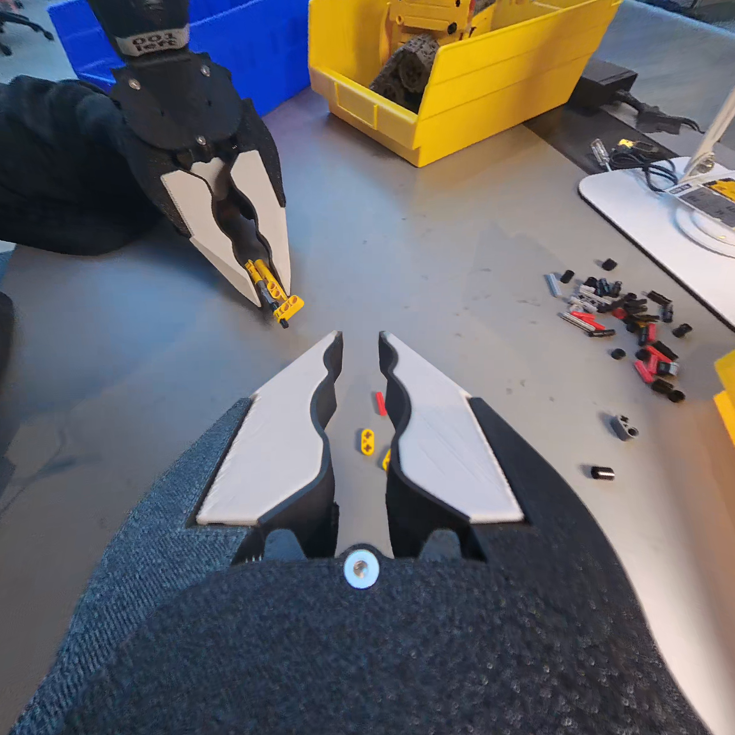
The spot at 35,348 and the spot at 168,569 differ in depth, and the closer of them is the spot at 168,569.
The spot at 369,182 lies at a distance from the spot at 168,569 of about 373 millimeters.
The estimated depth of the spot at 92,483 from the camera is 185 millimeters.
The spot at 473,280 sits 264 millimeters from the camera.
